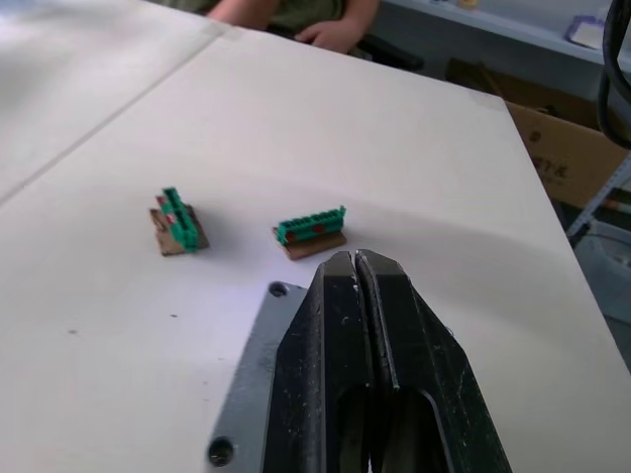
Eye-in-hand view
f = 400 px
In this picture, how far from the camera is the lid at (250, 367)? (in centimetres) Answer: 13.6 cm
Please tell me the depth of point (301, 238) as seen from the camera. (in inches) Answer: 10.0 in
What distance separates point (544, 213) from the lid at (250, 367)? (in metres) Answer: 0.320 m
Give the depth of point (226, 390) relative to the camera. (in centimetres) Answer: 18.3 cm
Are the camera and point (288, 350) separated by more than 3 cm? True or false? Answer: true
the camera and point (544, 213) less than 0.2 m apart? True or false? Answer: false
